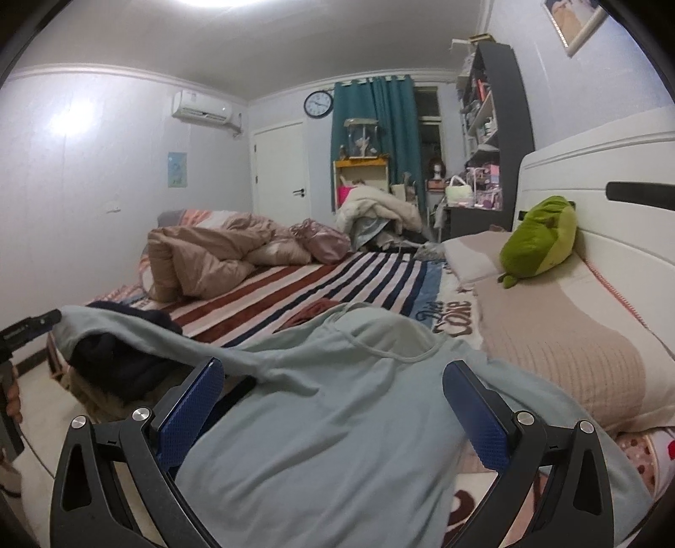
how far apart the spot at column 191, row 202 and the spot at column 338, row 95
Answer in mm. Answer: 2243 millimetres
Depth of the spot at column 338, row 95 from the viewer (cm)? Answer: 264.8 centimetres
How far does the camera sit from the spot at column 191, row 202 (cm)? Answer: 256.1 centimetres
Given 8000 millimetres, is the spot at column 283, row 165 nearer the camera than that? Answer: Yes
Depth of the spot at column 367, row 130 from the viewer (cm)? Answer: 259.9 centimetres
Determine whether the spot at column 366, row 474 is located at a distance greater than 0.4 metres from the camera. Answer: No
